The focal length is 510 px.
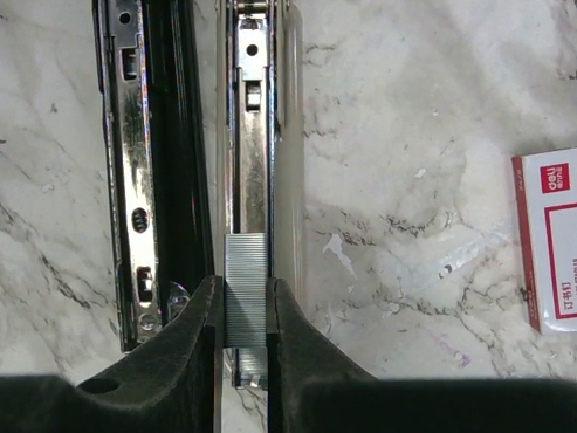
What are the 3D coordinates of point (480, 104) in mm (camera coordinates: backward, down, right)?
(-197, -43, 73)

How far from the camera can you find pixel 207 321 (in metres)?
0.105

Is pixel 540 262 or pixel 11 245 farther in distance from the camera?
pixel 11 245

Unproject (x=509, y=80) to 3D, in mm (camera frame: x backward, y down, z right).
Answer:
(-196, -52, 84)

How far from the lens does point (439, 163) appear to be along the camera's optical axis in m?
0.201

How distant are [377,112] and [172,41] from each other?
3.28 inches

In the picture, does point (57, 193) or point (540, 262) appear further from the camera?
point (57, 193)

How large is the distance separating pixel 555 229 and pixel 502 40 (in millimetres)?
74

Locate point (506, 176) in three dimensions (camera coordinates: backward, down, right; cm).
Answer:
(-19.9, -1.6, 8.4)

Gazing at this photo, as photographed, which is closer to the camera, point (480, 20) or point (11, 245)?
point (480, 20)

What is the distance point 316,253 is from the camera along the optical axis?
20.8cm

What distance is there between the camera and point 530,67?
19.5 centimetres

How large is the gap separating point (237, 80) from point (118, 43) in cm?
4.4

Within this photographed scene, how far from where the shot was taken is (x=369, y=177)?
203mm

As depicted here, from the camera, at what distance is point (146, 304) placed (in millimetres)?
182

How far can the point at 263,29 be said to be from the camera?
0.574ft

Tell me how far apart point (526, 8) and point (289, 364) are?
0.569 ft

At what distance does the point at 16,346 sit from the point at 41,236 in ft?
0.172

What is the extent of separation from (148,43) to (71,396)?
0.158 meters

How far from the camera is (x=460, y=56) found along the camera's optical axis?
196mm

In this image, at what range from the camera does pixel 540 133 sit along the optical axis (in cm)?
19.7
